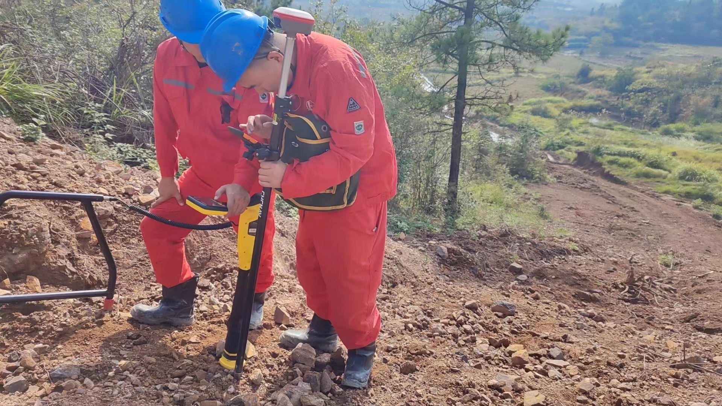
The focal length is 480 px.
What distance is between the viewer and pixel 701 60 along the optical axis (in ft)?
165

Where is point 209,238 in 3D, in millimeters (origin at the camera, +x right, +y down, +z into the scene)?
(-1226, 286, 3852)

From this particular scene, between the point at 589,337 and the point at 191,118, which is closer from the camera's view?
the point at 191,118

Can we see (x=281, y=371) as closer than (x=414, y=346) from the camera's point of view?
Yes

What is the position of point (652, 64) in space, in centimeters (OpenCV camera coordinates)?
(3263, -1546, 5312)

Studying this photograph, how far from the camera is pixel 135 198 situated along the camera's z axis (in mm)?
3881

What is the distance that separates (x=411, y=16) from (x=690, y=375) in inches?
334

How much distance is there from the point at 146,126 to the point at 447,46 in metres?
6.06

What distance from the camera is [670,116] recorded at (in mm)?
36062

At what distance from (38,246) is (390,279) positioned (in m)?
2.99

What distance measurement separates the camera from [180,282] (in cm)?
279

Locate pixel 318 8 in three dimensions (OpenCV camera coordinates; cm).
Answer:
(-118, -541, 1320)

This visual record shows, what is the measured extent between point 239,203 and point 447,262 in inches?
168

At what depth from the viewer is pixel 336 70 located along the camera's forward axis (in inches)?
75.2

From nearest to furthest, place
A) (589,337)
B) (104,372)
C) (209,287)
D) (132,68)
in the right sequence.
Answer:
(104,372)
(209,287)
(589,337)
(132,68)

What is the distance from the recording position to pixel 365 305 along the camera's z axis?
7.79 ft

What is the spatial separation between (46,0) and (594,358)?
26.3 ft

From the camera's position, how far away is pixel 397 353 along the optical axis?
307 centimetres

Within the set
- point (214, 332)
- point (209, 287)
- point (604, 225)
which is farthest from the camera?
point (604, 225)

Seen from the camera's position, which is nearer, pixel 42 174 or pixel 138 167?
pixel 42 174

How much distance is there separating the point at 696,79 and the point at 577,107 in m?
9.39

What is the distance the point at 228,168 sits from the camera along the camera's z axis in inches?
101

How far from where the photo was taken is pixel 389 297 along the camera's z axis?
14.2ft
